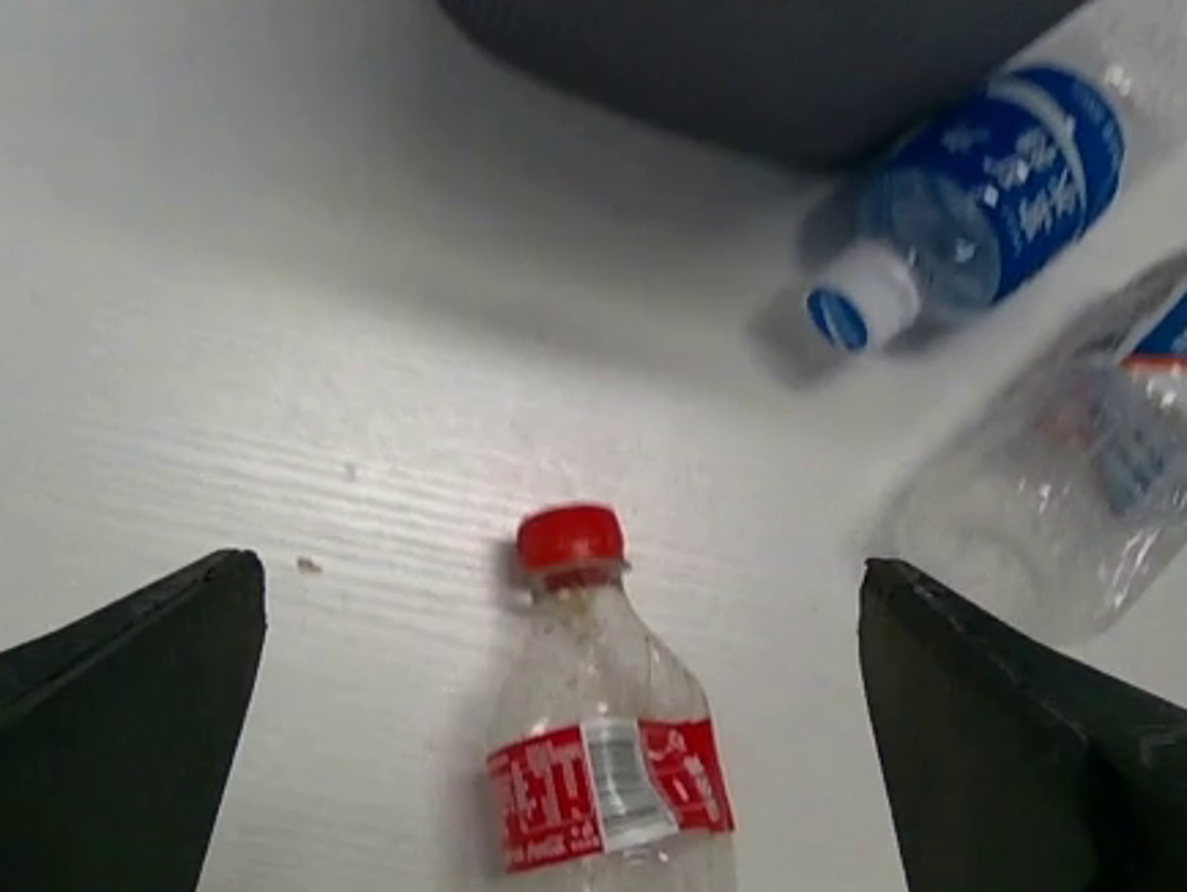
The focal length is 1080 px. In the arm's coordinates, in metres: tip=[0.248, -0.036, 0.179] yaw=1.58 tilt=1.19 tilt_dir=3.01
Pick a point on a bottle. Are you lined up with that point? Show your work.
Bottle: at (611, 800)
Spot straight below the gripper: (390, 671)
Offset right in the picture ≈ 0.045 m
Offset up in the picture ≈ -0.032 m
Picture right, in the arm's axes = (cos(yaw), sin(yaw)) = (cos(1.58), sin(1.58)) = (-0.009, 1.000)
Picture up, in the arm's axes = (-sin(yaw), cos(yaw)) = (-1.000, -0.009)
Move = offset right * picture right + offset up * picture up = 0.045 * (-0.009, 1.000) + (-0.032) * (-1.000, -0.009) = (0.032, 0.045) m
New position = tip + move = (0.248, -0.036) + (0.032, 0.045) = (0.280, 0.009) m
Distance to move = sqrt(0.032^2 + 0.045^2) = 0.055 m
Lined up (within 0.02 m)? 0.055 >= 0.02, so no
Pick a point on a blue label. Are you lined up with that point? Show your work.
Blue label: at (1032, 146)
Spot straight below the gripper: (390, 671)
Offset right in the picture ≈ 0.178 m
Offset up in the picture ≈ 0.159 m
Picture right, in the arm's axes = (cos(yaw), sin(yaw)) = (cos(1.58), sin(1.58)) = (-0.009, 1.000)
Picture up, in the arm's axes = (-sin(yaw), cos(yaw)) = (-1.000, -0.009)
Move = offset right * picture right + offset up * picture up = 0.178 * (-0.009, 1.000) + 0.159 * (-1.000, -0.009) = (-0.161, 0.177) m
New position = tip + move = (0.248, -0.036) + (-0.161, 0.177) = (0.087, 0.141) m
Distance to move = sqrt((-0.161)^2 + 0.177^2) = 0.239 m
Lined up (within 0.02 m)? 0.239 >= 0.02, so no
